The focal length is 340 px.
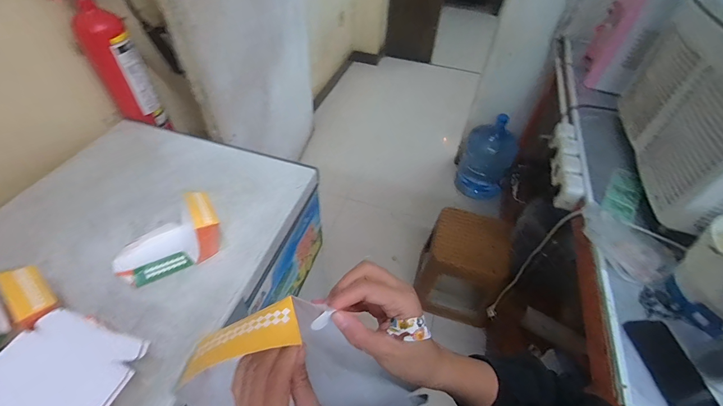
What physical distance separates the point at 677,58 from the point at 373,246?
1.403 metres

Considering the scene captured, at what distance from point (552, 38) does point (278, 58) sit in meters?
1.286

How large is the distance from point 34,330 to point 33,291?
0.217ft

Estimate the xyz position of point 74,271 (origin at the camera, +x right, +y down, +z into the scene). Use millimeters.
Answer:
(-562, 135, 669)

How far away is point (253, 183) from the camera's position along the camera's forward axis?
2.722 feet

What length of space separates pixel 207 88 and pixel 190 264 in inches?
26.09

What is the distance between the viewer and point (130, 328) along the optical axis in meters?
0.586

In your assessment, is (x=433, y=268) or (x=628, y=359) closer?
(x=628, y=359)

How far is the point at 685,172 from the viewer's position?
0.741m

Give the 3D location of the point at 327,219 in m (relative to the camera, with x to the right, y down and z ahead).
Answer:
(-0.184, 0.090, 1.849)

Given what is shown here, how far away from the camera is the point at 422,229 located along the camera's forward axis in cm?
195.1

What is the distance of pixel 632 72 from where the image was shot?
3.485 feet

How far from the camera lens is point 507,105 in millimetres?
1951

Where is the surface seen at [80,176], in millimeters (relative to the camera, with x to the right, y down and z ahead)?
(-698, -65, 847)

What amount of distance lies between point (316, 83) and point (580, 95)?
2.062 m

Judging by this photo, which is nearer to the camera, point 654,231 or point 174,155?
point 654,231

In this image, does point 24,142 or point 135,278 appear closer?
point 135,278

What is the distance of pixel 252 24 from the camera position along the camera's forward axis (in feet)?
4.775

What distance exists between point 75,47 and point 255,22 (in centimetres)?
74.6

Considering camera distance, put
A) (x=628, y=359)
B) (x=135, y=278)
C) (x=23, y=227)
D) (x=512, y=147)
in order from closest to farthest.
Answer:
(x=628, y=359)
(x=135, y=278)
(x=23, y=227)
(x=512, y=147)

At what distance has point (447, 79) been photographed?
8.987ft

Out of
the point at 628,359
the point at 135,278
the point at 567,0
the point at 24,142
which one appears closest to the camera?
the point at 628,359

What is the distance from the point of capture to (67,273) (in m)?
0.663
